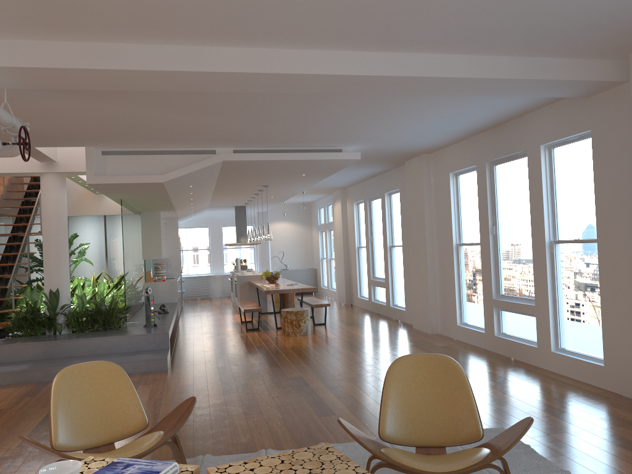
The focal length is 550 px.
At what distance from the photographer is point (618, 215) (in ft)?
15.3

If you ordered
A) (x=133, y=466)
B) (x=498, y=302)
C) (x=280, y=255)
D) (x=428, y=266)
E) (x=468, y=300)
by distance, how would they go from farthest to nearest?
1. (x=280, y=255)
2. (x=428, y=266)
3. (x=468, y=300)
4. (x=498, y=302)
5. (x=133, y=466)

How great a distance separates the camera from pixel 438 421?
3016 millimetres

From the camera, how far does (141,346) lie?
7064 mm

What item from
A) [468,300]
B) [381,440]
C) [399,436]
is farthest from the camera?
[468,300]

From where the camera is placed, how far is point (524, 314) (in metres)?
6.16

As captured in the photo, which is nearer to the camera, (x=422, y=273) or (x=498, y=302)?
(x=498, y=302)

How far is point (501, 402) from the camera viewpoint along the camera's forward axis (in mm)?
4645

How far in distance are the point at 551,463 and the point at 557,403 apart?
1.31 metres

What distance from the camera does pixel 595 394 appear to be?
4766mm

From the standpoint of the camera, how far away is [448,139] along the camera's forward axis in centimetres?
714

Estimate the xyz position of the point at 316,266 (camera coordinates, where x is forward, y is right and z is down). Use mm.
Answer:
(16257, 27, 889)

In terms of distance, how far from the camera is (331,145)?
715 centimetres

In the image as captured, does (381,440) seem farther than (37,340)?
No

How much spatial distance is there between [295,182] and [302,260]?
716 centimetres

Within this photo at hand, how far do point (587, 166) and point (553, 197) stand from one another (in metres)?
0.55

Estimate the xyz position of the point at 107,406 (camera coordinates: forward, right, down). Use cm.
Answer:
(335, -128, 104)

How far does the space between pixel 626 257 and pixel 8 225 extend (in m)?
9.11

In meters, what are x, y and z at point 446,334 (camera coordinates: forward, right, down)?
(7.97, 1.90, 1.43)

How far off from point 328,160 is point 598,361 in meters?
3.91

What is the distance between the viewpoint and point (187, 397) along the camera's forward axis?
527 centimetres

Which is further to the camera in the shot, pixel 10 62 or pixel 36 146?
pixel 36 146

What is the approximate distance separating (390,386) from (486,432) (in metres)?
1.27
